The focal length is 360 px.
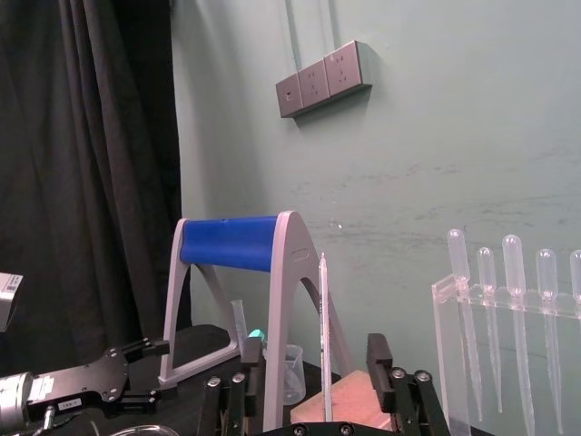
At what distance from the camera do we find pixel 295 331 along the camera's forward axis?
1.052 m

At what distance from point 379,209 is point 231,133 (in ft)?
1.989

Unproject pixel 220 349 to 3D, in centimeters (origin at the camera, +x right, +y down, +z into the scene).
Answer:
(-15.1, 25.7, 73.1)

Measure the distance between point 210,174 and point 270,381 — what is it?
1.017 meters

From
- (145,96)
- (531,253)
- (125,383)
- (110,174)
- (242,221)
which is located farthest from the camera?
(145,96)

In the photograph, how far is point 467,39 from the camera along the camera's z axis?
23.04 inches

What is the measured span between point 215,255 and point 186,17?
1.087m

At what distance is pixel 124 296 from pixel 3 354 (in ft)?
1.290

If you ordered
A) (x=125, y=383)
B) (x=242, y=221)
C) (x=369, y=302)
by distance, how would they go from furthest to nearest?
(x=369, y=302) > (x=242, y=221) > (x=125, y=383)

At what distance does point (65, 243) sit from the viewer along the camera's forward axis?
1.079 m

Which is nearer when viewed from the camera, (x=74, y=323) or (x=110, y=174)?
(x=110, y=174)

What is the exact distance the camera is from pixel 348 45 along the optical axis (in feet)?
2.349

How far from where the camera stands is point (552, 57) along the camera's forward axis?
0.505 m

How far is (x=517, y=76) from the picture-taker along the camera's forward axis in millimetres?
541

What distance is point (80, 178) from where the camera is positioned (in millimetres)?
1055

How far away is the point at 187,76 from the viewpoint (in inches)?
51.73

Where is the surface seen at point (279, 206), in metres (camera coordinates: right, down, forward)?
(-0.043, -0.049, 1.032)

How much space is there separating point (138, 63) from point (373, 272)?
101.2 cm

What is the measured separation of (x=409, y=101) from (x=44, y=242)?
3.593 feet

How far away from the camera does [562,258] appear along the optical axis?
53.3cm

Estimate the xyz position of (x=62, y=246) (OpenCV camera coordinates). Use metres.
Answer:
(-0.706, 0.070, 1.080)

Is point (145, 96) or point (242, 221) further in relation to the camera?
point (145, 96)

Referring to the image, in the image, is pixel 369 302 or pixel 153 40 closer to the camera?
pixel 369 302
